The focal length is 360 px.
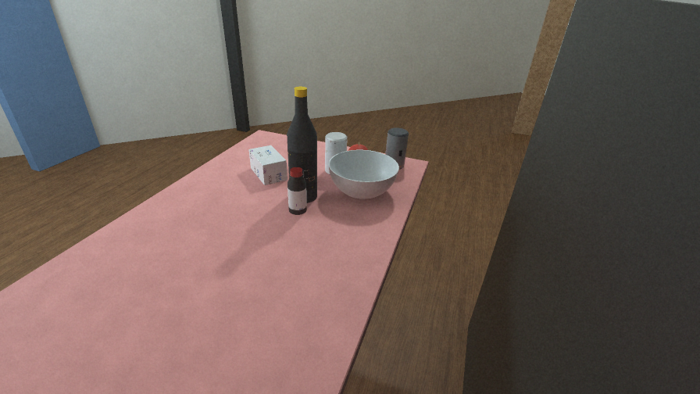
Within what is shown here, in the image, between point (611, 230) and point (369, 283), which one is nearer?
point (611, 230)

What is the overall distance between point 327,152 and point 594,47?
683 millimetres

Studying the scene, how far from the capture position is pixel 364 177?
3.578ft

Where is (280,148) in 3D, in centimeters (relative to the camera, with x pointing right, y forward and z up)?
(-24.4, 126.8, 17.0)

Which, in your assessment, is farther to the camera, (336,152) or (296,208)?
(336,152)

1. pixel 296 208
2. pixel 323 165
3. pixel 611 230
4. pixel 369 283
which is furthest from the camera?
pixel 323 165

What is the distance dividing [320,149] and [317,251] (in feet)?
1.801

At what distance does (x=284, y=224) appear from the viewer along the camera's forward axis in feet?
2.927

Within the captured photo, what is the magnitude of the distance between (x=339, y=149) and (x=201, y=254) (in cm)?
48.5

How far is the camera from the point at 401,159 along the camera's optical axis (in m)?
1.150

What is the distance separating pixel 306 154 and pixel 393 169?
27.2 centimetres

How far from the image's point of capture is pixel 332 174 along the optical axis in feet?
3.169

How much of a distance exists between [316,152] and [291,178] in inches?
3.84

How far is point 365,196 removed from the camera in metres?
0.965

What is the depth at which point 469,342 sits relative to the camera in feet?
4.614

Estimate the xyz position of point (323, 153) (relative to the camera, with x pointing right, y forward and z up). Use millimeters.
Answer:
(-94, 1250, 151)

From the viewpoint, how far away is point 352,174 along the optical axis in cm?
108.8

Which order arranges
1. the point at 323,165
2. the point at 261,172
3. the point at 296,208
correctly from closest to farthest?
the point at 296,208
the point at 261,172
the point at 323,165

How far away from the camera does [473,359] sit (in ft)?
4.078

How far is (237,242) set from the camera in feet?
2.710

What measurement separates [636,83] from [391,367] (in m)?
1.237

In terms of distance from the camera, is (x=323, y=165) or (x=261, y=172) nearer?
(x=261, y=172)

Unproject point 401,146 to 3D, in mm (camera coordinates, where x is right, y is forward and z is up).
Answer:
(160, 1123, 158)
